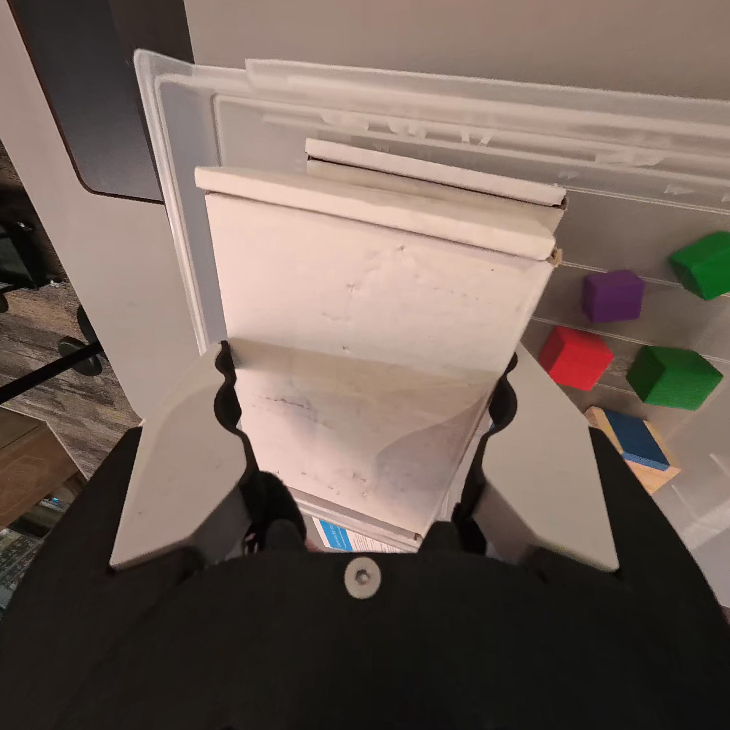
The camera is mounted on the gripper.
**If I'm looking through this camera, how far away is the point at column 454, row 447?**
12.3 cm.

**Say the depth of the point at column 127, row 71.**
18.2 cm.

**Distance between the point at column 35, row 470 and the point at column 454, row 447 please**
338.8 cm.

**Hey, which is nearer the camera, the point at column 609, row 100 or the point at column 560, row 430?**
The point at column 560, row 430.

**Am I right that the point at column 706, row 218 is closer to the camera than the point at column 390, row 195, or not?**
No.

**Can you tell how far the point at column 35, row 470 is from the camera?**
228.8 cm.

